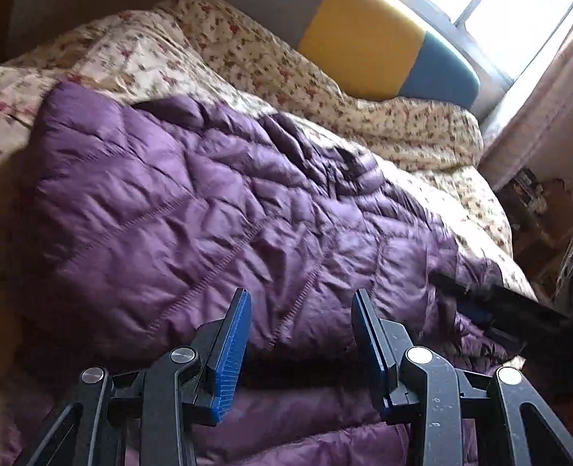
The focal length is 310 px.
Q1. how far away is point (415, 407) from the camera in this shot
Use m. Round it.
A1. 0.06 m or so.

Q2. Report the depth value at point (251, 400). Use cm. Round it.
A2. 15 cm from the camera.

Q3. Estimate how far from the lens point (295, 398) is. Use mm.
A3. 156 mm, roughly.

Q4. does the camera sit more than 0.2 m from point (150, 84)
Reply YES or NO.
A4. YES.

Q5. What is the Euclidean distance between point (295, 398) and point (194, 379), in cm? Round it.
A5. Roughly 10 cm.

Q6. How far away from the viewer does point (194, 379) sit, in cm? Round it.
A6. Roughly 7 cm.

